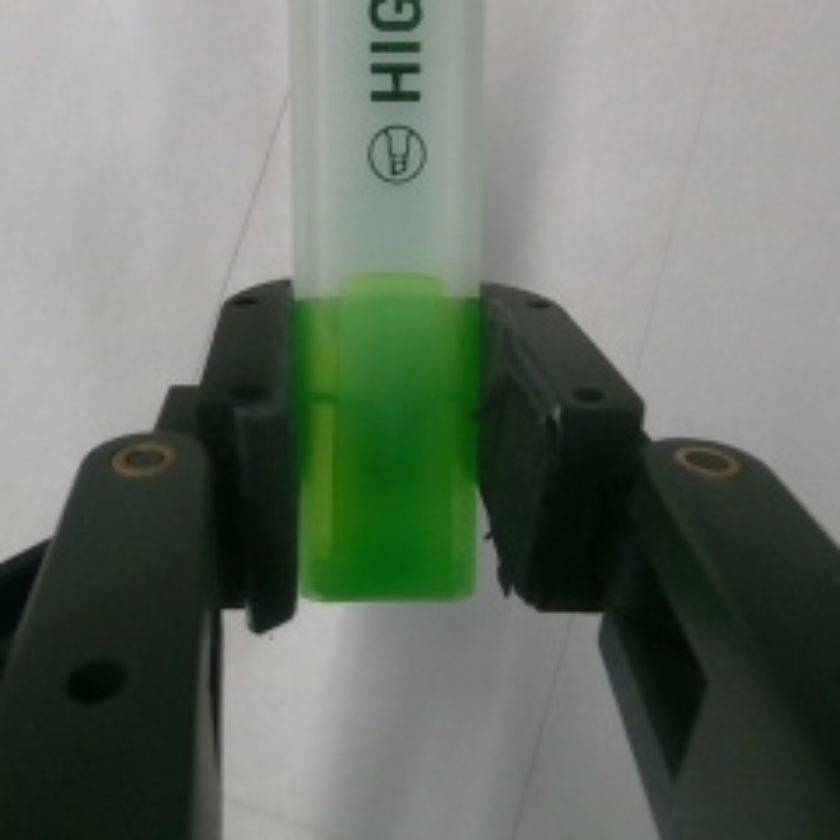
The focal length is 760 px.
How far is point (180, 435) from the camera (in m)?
0.08
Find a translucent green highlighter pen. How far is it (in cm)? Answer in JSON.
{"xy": [386, 54], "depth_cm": 8.7}
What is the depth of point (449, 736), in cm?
15.6
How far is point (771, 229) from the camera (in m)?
0.16
